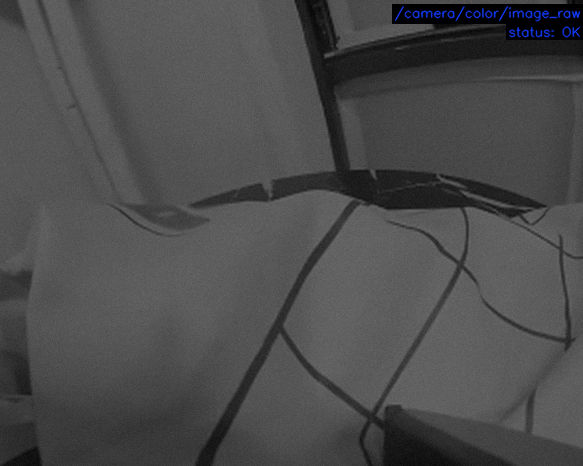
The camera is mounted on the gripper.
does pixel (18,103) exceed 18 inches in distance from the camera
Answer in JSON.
{"result": true}
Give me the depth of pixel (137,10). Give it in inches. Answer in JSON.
{"result_in": 32.1}
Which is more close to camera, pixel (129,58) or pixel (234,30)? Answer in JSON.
{"result": "pixel (234,30)"}
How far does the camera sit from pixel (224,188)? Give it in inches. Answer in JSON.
{"result_in": 42.4}
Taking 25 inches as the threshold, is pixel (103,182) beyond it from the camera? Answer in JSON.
{"result": true}
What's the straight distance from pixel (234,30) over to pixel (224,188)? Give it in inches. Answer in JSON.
{"result_in": 20.8}
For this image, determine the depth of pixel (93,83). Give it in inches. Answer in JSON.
{"result_in": 33.8}
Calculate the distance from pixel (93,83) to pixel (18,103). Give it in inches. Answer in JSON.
{"result_in": 20.2}
